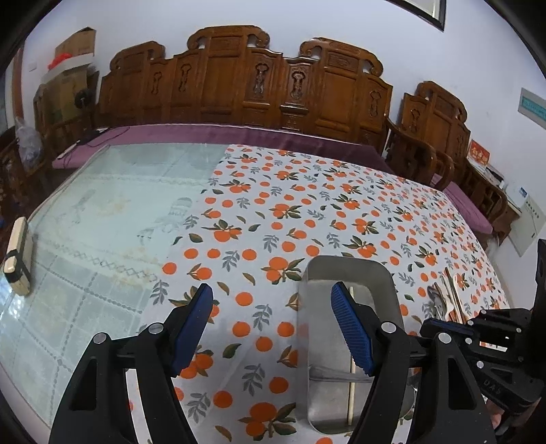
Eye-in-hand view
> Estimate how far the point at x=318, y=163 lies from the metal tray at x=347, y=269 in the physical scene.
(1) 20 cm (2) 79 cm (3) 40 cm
3
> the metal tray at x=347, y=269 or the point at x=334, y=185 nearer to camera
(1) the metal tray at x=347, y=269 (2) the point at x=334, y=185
1
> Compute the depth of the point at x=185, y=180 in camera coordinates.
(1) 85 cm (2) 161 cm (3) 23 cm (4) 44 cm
4
